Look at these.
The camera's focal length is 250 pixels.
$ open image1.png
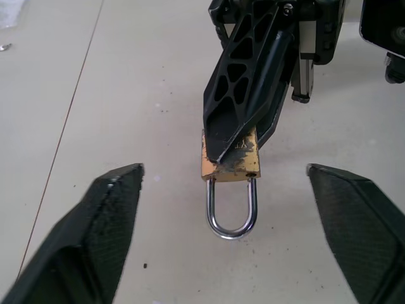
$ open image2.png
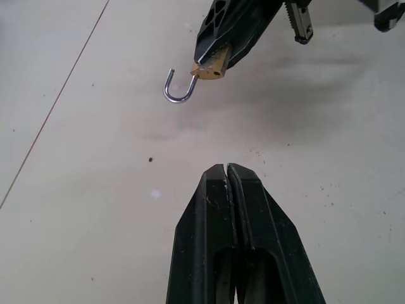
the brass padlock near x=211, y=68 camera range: 146 millimeters.
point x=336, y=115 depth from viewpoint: 175 millimeters.
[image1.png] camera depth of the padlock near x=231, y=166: 102 millimeters.
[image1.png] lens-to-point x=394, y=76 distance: 135 millimeters.
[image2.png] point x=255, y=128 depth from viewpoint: 173 millimeters.
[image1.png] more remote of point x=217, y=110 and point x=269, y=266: Point x=269, y=266.
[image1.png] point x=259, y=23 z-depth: 110 millimeters.
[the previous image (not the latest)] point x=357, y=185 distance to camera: 72 millimeters.
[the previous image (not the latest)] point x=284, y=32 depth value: 112 millimeters.
